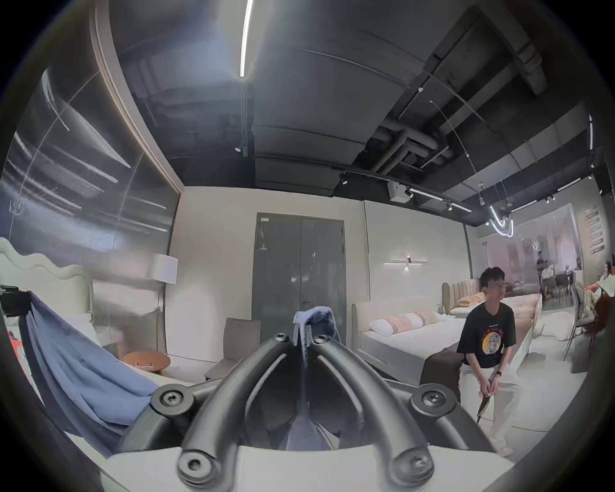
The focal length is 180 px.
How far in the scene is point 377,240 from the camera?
122.63 inches

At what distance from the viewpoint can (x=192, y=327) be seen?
210.1 cm

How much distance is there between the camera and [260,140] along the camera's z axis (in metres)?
1.84

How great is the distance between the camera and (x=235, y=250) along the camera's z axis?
100.22 inches

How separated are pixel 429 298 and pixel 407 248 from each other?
110.0 cm

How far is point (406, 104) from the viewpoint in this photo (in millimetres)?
1929

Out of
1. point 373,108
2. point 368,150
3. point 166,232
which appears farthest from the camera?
point 368,150

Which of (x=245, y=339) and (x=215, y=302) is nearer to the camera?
(x=245, y=339)

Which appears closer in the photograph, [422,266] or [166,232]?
[166,232]

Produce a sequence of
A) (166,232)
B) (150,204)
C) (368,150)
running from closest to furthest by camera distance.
1. (150,204)
2. (166,232)
3. (368,150)

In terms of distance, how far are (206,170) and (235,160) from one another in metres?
0.56

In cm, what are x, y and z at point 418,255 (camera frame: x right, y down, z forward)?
(227.0, 16.6, 328.8)

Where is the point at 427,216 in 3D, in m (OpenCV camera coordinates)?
(2.806, -0.725, 3.636)

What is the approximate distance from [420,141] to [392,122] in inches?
28.25

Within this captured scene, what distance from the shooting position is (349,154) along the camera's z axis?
208.0 cm

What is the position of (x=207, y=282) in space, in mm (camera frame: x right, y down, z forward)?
(-1434, 515, 2327)

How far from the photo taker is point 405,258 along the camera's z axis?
318.2 cm

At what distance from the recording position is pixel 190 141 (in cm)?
263.8

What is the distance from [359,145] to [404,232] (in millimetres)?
2142

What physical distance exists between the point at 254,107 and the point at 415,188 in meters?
2.62

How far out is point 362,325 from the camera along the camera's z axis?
2.47 metres

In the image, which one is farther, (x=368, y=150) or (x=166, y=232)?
(x=368, y=150)

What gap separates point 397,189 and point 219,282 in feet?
11.98
